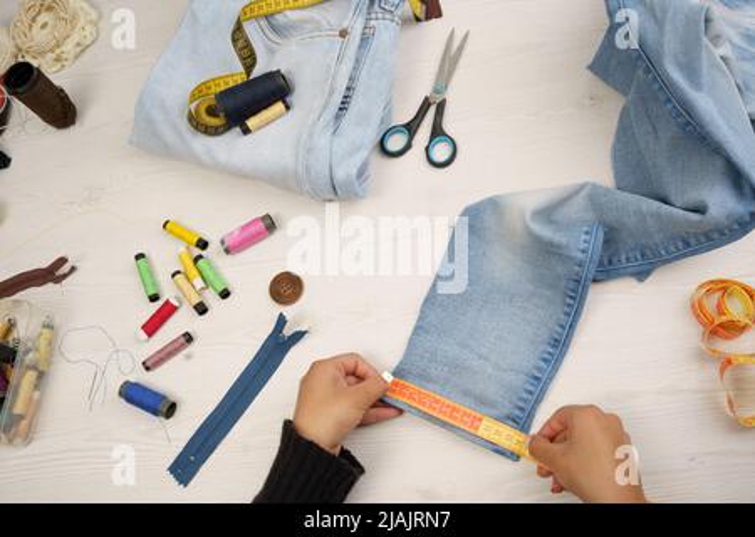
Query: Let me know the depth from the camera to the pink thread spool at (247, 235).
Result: 0.92 meters
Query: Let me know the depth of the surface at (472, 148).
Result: 0.93 meters
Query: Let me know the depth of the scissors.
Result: 0.95 meters
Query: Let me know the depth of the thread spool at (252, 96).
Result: 0.91 meters
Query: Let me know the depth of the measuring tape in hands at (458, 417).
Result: 0.84 meters
